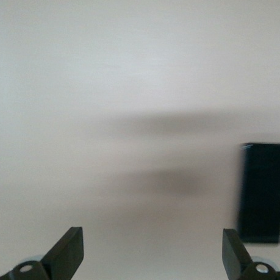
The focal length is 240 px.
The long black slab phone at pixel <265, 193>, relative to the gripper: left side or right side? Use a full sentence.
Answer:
Relative to the gripper, the long black slab phone at pixel <265, 193> is on the right.
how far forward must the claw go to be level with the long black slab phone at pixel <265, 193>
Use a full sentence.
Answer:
Measured along the approach axis, the fingertips are short of the long black slab phone at pixel <265, 193> by 17.8 cm.
